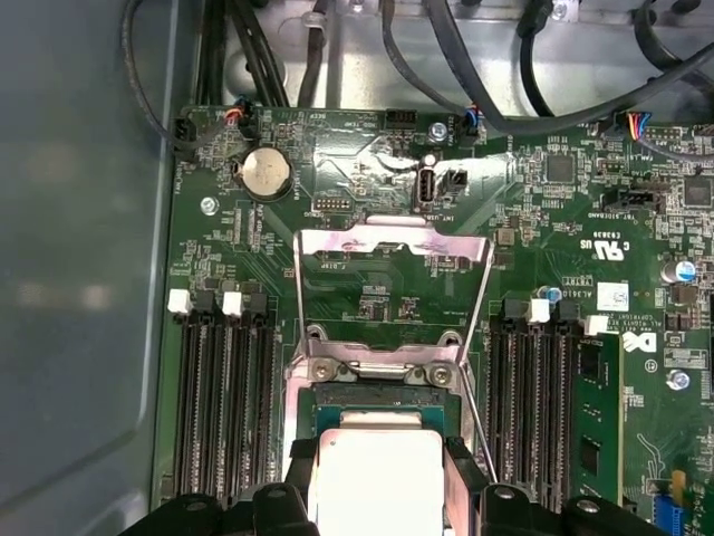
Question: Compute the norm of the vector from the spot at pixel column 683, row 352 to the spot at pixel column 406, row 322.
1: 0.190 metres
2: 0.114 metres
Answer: 2

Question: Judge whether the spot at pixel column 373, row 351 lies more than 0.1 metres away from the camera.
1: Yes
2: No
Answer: 1

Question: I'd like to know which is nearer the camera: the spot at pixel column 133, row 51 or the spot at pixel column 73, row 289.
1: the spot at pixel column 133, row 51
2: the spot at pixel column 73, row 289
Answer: 2

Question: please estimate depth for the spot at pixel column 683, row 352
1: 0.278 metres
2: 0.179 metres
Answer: 2

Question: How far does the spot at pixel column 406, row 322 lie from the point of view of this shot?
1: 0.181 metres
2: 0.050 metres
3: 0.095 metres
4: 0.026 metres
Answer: 1

